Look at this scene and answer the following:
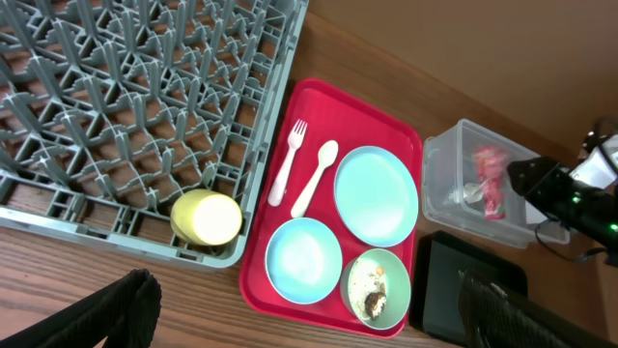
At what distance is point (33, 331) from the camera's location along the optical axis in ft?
0.197

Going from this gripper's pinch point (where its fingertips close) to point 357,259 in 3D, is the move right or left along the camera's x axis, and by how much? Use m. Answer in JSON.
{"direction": "right", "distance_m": 0.080}

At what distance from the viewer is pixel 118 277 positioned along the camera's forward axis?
0.384m

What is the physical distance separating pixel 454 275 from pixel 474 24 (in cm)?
48.8

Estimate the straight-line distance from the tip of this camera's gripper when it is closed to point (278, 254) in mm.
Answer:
388

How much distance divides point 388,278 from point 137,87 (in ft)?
1.617

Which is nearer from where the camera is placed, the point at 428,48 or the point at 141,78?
the point at 141,78

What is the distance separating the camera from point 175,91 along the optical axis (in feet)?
1.538

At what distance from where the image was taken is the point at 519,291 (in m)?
0.645

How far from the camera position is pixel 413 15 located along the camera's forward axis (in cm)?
60.6

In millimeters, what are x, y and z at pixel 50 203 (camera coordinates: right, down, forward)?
(-310, 34, 371)

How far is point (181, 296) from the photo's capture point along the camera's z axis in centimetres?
40.7

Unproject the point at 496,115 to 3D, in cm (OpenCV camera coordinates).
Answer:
(49.2, -15.6, 81.5)

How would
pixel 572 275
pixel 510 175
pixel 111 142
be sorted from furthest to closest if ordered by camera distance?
pixel 572 275, pixel 510 175, pixel 111 142

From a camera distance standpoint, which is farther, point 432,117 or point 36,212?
point 432,117

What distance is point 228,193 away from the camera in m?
0.467

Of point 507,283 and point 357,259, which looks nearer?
point 357,259

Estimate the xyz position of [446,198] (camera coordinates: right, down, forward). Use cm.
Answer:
(24.9, 4.3, 56.6)

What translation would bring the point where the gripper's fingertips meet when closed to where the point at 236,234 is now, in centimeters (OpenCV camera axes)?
(-8.3, 3.5, 26.5)

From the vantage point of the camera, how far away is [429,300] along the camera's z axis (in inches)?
22.15

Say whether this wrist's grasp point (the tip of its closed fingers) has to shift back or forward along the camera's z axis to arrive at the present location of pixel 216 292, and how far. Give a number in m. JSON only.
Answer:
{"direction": "forward", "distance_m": 0.331}

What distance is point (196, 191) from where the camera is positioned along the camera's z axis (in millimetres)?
373

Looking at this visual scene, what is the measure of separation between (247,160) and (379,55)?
407mm

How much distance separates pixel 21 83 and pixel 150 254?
0.950 ft

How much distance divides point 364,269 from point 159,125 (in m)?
0.390

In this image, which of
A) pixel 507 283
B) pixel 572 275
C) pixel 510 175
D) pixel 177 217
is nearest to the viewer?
pixel 177 217

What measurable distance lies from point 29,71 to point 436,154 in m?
0.658
